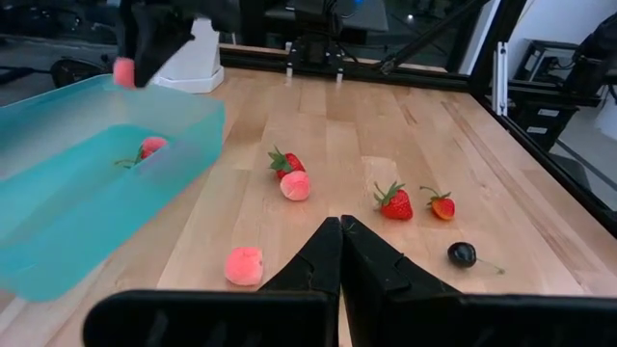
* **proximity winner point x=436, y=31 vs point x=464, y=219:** point x=464, y=219
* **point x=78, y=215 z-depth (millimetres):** 222
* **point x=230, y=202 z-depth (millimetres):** 334
